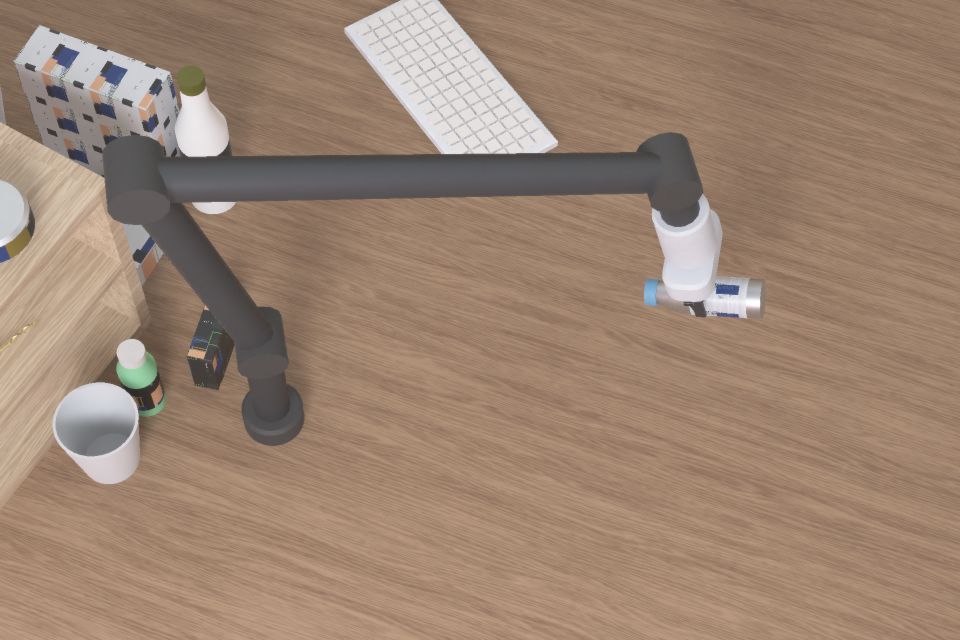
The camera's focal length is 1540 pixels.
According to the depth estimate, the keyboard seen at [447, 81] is 1.98 meters from the camera.
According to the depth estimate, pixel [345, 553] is 1.68 meters from the camera.
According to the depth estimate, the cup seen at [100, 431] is 1.73 meters from the camera.
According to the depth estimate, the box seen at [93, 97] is 1.72 meters from the camera.
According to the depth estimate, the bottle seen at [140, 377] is 1.68 meters from the camera.
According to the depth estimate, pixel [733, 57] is 2.04 meters from the camera.
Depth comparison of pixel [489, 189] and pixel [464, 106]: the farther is pixel [464, 106].
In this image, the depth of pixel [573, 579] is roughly 1.67 meters.
